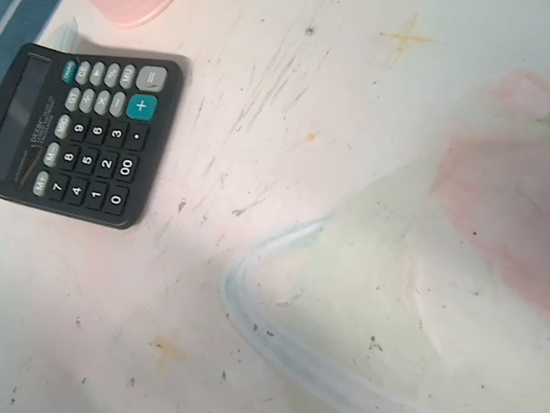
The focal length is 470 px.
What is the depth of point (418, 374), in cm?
21.5
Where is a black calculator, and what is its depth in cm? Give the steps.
Location: (73, 137)
Edges: (51, 210), (96, 55)
Size in pixels = √((96 − 51)² + (210 − 55)²) = 161 px
Physical size ≈ 11.9 cm
Distance from the camera = focal length × physical size / size in pixels = 470 × 11.9 / 161 = 34.7 cm
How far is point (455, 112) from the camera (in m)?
0.25
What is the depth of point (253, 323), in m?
0.26
